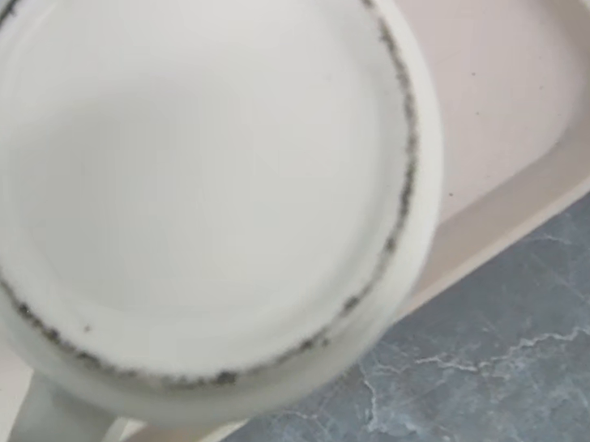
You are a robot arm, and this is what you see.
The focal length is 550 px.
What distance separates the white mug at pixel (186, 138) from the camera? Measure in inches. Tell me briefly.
About 3.2 inches.
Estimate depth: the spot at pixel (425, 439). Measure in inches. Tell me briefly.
The depth is 6.6 inches.
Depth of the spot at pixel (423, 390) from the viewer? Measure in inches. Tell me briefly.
Approximately 6.7 inches.
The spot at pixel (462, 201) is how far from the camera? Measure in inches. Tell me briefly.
Its depth is about 6.8 inches.
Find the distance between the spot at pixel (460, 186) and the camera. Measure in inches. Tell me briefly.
About 6.8 inches from the camera.
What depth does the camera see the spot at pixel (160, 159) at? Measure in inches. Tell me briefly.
Somewhere near 3.2 inches.
